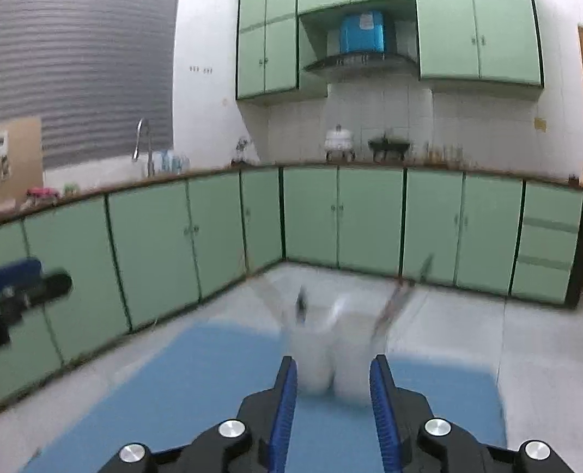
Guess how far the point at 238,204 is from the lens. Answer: Roughly 2.17 metres.
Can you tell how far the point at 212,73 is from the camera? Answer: 2.49 metres from the camera.
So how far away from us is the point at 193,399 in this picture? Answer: About 0.44 metres from the camera.
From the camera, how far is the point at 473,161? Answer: Depth: 2.15 metres.
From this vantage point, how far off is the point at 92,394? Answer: Looks like 1.11 metres.
